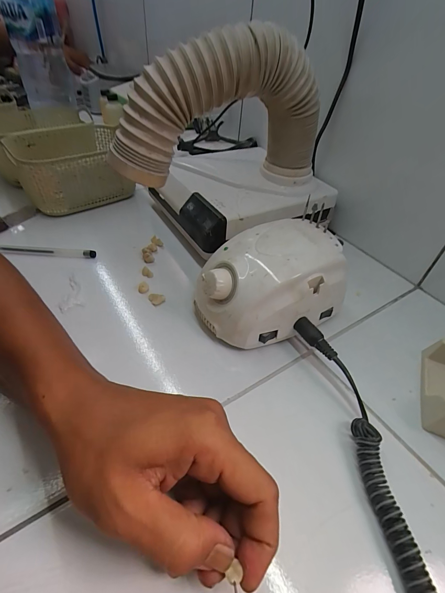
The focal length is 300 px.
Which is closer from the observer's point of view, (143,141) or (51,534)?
(51,534)

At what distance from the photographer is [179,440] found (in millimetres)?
159

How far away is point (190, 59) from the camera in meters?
0.278

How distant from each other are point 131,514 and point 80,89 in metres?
1.112

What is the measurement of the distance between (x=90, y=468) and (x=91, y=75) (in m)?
1.085

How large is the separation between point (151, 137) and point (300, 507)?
0.334m

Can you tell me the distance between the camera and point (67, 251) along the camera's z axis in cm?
38.0

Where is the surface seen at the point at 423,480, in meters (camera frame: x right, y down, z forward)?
(0.149, 0.136, 0.223)

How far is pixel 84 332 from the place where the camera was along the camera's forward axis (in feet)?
1.077

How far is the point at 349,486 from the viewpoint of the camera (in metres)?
0.217

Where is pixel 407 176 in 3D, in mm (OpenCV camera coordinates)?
(309, -201, 503)

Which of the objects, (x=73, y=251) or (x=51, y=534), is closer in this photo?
(x=51, y=534)

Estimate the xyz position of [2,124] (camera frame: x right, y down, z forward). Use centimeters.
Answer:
(-39.4, -30.8, 53.8)

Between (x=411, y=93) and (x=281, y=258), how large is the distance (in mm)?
335

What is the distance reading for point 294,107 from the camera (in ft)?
1.066

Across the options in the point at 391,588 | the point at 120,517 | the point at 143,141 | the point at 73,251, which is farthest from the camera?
the point at 73,251

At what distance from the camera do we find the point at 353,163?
467mm

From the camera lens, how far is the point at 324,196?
411 millimetres

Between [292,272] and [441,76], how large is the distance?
36.7cm

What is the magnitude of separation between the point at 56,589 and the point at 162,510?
0.087m

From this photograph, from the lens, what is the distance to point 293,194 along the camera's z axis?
0.389m

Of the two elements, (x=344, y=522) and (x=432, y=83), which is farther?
(x=432, y=83)

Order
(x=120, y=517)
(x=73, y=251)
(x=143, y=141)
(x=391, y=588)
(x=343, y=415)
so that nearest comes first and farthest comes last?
(x=120, y=517)
(x=391, y=588)
(x=343, y=415)
(x=143, y=141)
(x=73, y=251)
